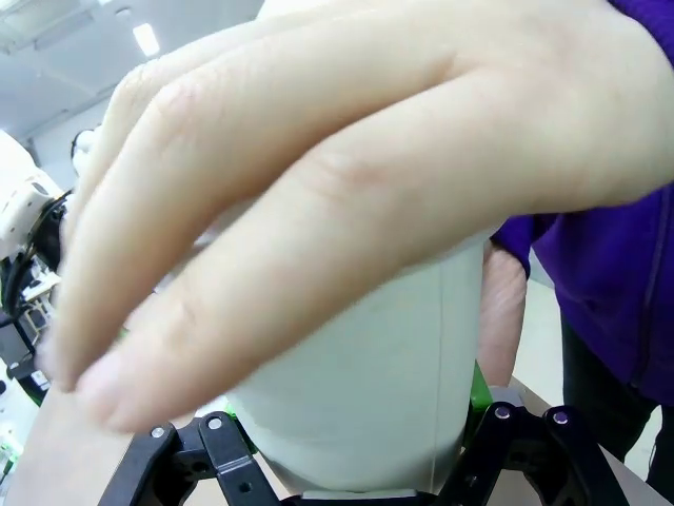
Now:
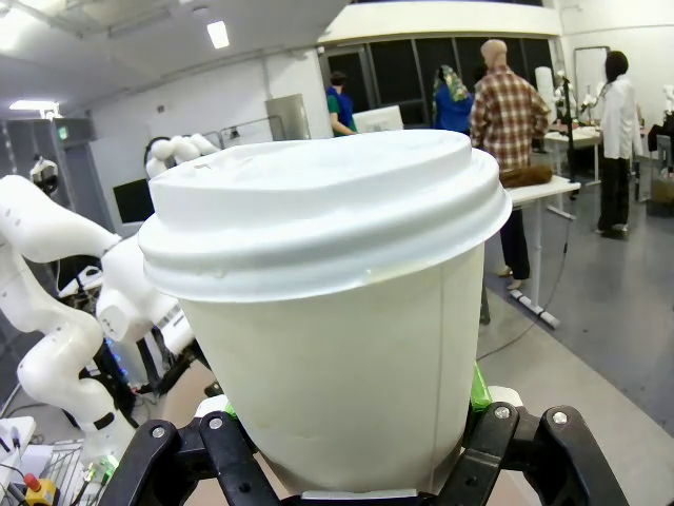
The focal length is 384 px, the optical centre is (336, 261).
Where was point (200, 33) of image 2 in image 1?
[127, 39]
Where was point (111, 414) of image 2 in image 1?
[2, 383]
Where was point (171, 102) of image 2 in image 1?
hidden
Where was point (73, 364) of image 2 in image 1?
out of view
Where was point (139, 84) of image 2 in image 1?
[76, 104]
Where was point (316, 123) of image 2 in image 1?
hidden
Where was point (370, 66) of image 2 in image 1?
hidden
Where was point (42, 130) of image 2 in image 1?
out of view
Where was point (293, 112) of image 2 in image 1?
hidden
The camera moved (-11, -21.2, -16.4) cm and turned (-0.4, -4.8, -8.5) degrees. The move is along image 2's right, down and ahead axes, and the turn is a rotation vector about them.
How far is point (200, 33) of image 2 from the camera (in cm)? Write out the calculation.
Same point in image 1: (127, 39)
Lens distortion: too large to triangulate
Depth ≈ 355.9 cm
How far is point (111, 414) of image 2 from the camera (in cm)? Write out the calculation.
Same point in image 1: (2, 383)
Lens distortion: too large to triangulate
Depth ≈ 72.1 cm
